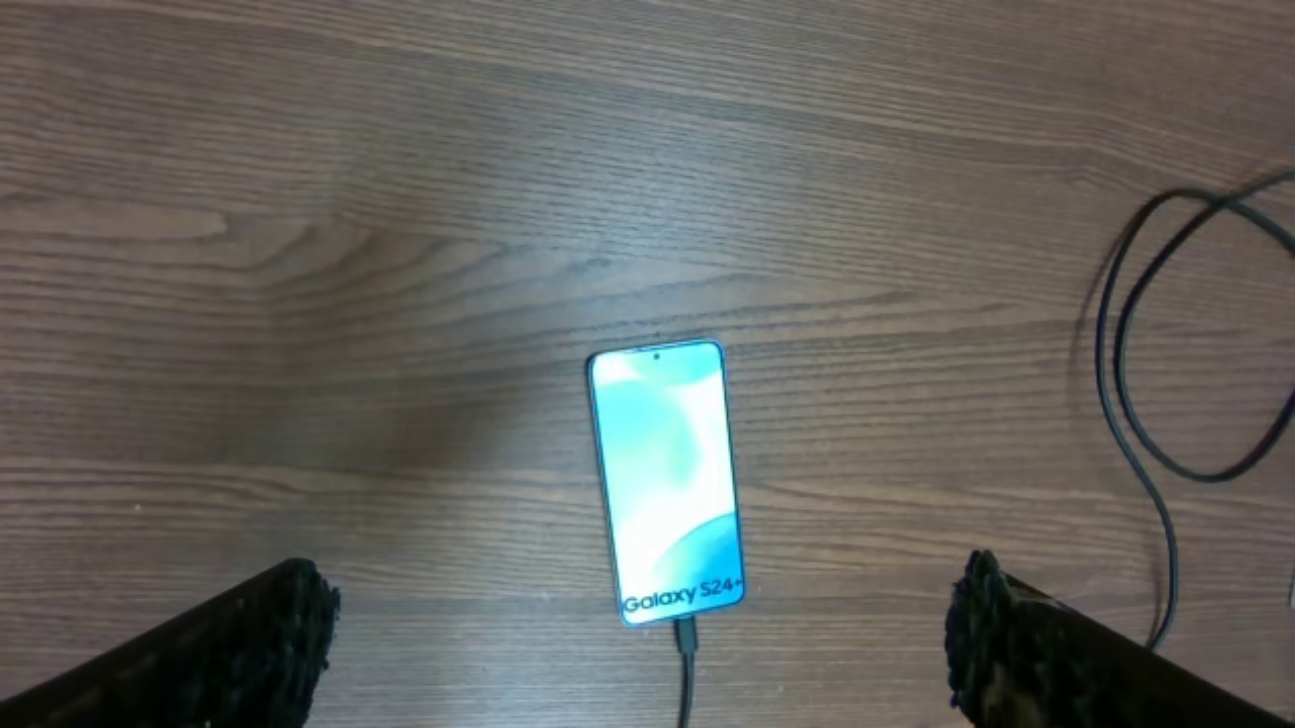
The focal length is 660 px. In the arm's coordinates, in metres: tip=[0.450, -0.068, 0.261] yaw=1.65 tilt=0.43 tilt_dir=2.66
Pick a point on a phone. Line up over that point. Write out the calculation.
Phone: at (658, 395)
Going straight down, the gripper lands at: (527, 381)
Error right in the image ≈ 0.071 m
Error up in the image ≈ -0.009 m
Image right, in the arm's axes = (cos(yaw), sin(yaw)) = (cos(1.65), sin(1.65)) = (-0.079, 0.997)
Image up, in the arm's axes = (-sin(yaw), cos(yaw)) = (-0.997, -0.079)
Move = error right × image right + error up × image up = 0.071 × (-0.079, 0.997) + (-0.009) × (-0.997, -0.079) = (0.003, 0.071) m
Goal = tip + move = (0.450, -0.068) + (0.003, 0.071) = (0.453, 0.003) m
Distance to move = √(0.003² + 0.071²) = 0.071 m
Lined up to begin with (within 0.02 m)? 0.071 ≥ 0.02, so no
